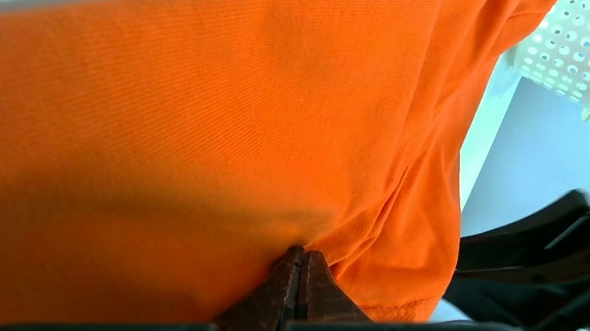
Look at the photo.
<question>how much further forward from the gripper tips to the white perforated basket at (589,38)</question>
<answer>23.3 centimeters</answer>
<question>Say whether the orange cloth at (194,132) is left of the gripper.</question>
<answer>yes</answer>
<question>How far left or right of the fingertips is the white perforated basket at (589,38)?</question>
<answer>right: 22.2 centimeters</answer>
